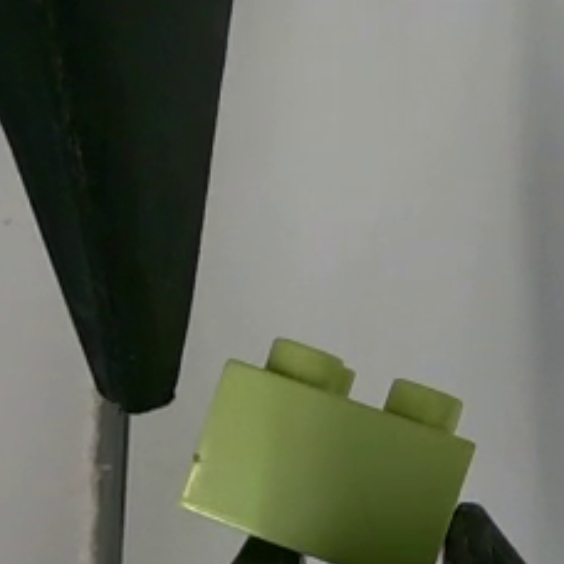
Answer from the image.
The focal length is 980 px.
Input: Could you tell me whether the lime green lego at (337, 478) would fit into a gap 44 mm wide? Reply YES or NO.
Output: YES
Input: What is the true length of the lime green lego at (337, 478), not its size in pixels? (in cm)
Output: around 3.2 cm
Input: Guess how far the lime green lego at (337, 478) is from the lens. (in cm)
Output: around 11.9 cm
